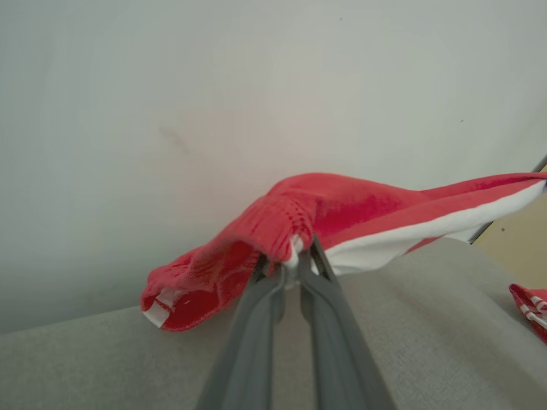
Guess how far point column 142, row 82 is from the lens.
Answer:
The depth is 22.4 centimeters.
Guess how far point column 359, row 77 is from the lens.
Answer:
The depth is 31.9 centimeters.
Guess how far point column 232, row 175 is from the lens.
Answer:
The depth is 31.9 centimeters.
